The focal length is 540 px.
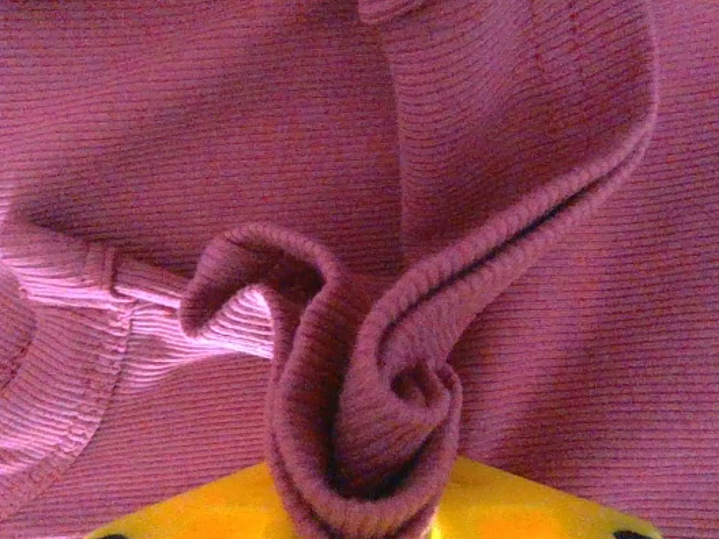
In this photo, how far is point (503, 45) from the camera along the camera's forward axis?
92 millimetres

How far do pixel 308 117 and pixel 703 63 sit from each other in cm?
8.0

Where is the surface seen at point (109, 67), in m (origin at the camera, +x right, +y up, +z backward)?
(-0.048, 0.039, -0.103)

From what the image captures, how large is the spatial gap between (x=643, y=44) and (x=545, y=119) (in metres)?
0.02

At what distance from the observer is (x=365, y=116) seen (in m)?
0.10

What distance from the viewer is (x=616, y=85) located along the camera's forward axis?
0.09 meters

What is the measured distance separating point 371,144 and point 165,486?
81 millimetres

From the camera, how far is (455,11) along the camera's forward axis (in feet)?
0.29

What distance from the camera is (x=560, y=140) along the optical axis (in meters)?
0.10

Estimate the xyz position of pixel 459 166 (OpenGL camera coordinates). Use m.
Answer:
(0.018, 0.019, -0.097)

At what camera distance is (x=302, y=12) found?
0.332 ft

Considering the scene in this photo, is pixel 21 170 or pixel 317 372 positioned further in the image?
pixel 21 170

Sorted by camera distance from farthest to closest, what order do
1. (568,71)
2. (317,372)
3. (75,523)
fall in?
(75,523), (568,71), (317,372)

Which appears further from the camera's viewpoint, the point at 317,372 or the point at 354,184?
the point at 354,184

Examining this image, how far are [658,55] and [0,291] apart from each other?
14.0 cm

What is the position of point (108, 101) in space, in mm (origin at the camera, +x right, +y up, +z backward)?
(-49, 33, -104)

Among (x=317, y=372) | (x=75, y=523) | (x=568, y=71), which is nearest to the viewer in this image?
(x=317, y=372)

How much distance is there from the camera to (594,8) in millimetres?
91

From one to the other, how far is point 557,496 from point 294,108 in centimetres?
8.1

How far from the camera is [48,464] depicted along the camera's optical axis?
0.11 m

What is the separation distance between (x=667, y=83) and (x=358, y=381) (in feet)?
0.29

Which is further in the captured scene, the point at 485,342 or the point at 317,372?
the point at 485,342

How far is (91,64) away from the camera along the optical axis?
103mm
